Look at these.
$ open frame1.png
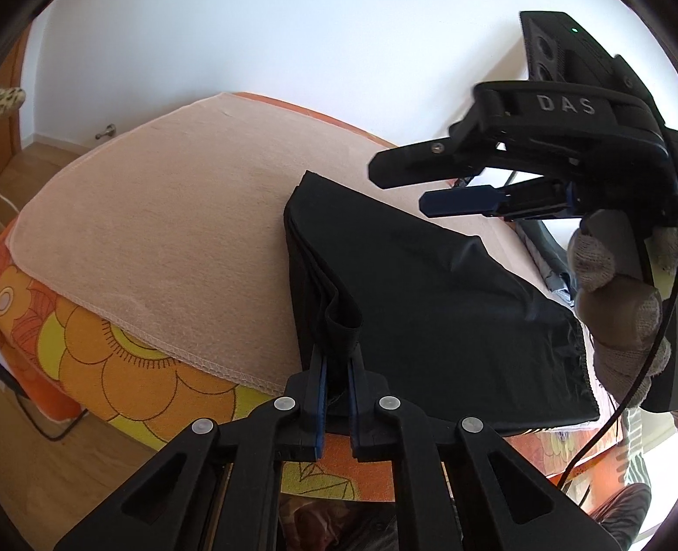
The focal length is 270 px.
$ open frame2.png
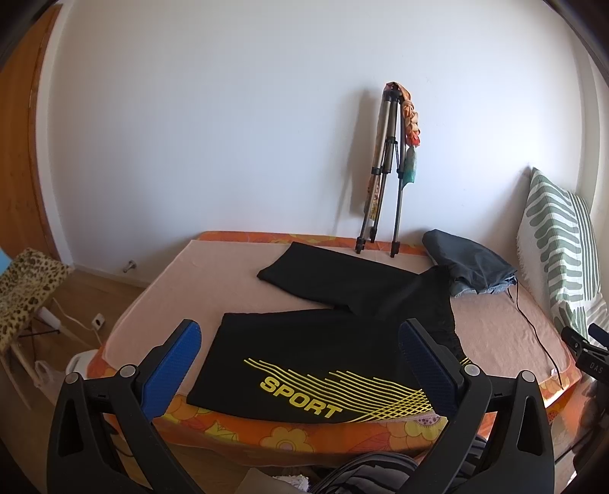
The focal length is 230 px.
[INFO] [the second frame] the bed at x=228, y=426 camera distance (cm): 25.0
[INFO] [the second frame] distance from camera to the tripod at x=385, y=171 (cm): 59.9
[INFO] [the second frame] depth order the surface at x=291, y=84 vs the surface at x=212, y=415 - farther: surface at x=291, y=84
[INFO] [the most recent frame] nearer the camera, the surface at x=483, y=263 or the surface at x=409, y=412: surface at x=409, y=412
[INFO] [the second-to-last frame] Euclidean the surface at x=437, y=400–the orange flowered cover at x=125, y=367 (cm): 19.0
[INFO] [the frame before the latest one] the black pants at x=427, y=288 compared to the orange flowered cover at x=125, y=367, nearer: orange flowered cover
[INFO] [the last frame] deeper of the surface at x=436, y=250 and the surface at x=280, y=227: surface at x=280, y=227
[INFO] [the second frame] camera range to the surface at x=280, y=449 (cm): 22.7
